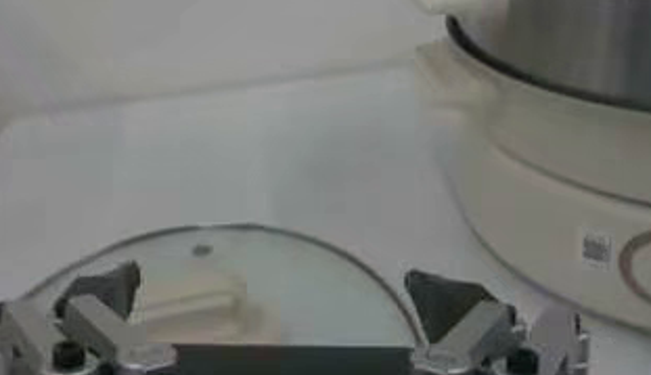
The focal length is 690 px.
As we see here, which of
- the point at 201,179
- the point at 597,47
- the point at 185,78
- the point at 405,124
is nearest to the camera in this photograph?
the point at 597,47

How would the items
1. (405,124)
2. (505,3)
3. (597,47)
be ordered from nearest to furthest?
(597,47)
(505,3)
(405,124)

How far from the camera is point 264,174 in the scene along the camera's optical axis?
0.591 metres

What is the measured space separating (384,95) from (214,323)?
0.372 meters

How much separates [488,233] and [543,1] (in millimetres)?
174

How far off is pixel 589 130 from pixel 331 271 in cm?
19.1

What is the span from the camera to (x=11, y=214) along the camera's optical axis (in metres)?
0.565

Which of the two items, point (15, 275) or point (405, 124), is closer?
point (15, 275)

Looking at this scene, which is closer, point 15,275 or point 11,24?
point 15,275

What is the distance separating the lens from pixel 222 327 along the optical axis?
39.1 cm

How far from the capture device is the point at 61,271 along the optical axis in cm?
50.1

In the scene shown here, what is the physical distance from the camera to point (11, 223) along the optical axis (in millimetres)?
557

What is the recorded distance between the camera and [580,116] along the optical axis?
366 millimetres

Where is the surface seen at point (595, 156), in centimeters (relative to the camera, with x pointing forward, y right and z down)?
(37.5, 13.9, -1.7)

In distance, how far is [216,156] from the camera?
24.54 inches

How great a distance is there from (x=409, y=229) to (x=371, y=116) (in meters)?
0.177

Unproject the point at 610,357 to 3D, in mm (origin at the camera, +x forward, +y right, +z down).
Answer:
(412, 156, 92)

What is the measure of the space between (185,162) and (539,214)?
1.047ft

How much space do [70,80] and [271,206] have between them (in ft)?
0.988

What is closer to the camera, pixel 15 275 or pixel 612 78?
pixel 612 78

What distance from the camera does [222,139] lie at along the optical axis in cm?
64.9

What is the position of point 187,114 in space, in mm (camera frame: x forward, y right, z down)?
(695, -142, -75)

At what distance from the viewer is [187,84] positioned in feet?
2.384
